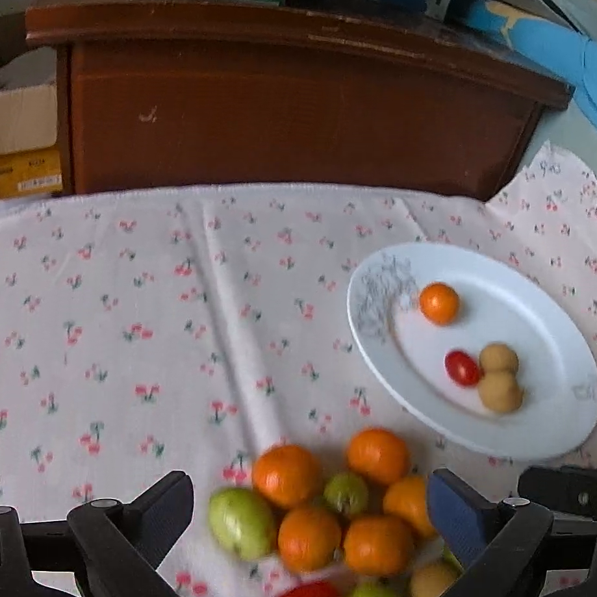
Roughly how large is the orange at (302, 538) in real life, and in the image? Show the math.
True size ≈ 2.8 cm
Endpoints: (278, 538), (342, 538)
Size in the image = 342 − 278 = 64 px
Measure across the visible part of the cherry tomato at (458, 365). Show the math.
True size ≈ 2.6 cm
Endpoints: (445, 356), (478, 381)
Size in the image = √((478 − 445)² + (381 − 356)²) = 41 px
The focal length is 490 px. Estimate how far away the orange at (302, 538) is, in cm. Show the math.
Distance from the camera = focal length × true size ÷ size in the image = 490 × 2.8 ÷ 64 = 21.4 cm
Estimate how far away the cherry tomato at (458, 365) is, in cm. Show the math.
Distance from the camera = focal length × true size ÷ size in the image = 490 × 2.6 ÷ 41 = 31.1 cm
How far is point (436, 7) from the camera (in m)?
0.47
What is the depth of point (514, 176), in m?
0.48
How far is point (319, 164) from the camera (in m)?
0.42
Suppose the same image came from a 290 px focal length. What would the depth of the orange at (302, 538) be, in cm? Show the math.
Distance from the camera = focal length × true size ÷ size in the image = 290 × 2.8 ÷ 64 = 12.7 cm
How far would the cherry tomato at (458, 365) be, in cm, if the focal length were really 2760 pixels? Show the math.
Distance from the camera = focal length × true size ÷ size in the image = 2760 × 2.6 ÷ 41 = 175.0 cm
